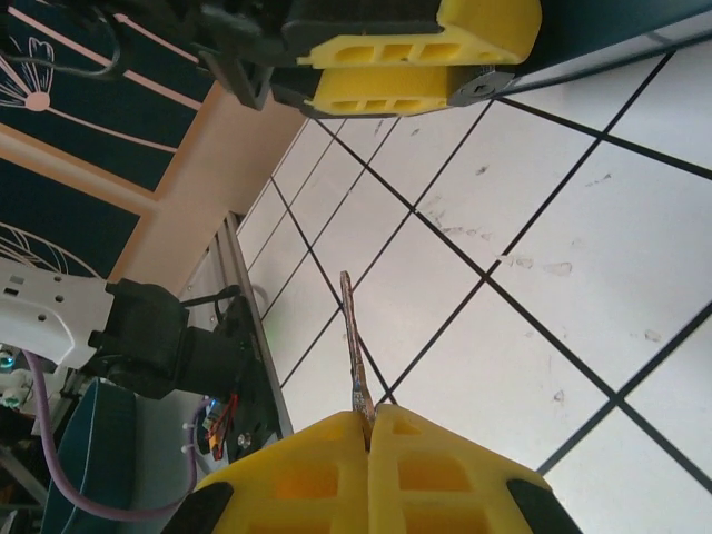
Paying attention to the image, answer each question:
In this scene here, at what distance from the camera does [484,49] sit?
0.12 metres

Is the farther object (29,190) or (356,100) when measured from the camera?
(29,190)

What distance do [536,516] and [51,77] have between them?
2.192ft

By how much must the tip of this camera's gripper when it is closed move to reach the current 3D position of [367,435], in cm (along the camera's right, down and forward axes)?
(0.0, -0.5, -1.6)

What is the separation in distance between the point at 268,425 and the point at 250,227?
0.997ft

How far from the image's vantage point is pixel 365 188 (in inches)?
16.10

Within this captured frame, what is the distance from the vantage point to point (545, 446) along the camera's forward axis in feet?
0.67

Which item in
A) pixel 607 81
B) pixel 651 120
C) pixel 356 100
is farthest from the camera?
pixel 607 81

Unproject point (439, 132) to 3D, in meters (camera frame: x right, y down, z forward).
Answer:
(0.068, -0.111, 0.352)

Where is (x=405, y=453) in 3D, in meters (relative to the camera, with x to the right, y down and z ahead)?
(0.008, 0.029, 0.071)

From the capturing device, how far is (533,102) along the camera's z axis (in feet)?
0.94

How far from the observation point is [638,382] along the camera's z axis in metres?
0.18

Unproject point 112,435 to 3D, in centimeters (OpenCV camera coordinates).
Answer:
(-33.6, 22.7, 60.3)

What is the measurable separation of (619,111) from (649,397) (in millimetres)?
151

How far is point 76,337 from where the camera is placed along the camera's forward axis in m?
0.34

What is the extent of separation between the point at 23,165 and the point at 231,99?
0.28m

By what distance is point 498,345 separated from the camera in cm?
24.3

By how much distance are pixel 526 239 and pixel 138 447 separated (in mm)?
608

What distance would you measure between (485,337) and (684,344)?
0.313 ft

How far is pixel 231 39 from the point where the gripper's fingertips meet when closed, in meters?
0.10

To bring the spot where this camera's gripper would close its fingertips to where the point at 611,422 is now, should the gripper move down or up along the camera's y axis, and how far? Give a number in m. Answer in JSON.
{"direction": "down", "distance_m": 0.030}

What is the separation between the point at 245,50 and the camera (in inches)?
4.73

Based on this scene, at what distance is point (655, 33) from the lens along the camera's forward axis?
0.405 ft

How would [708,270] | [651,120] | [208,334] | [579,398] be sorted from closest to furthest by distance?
1. [708,270]
2. [579,398]
3. [651,120]
4. [208,334]

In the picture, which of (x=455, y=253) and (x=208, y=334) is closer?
(x=455, y=253)

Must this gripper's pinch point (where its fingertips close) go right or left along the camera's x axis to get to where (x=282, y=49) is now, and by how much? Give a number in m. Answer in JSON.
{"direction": "left", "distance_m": 0.022}

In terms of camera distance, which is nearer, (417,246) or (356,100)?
(356,100)
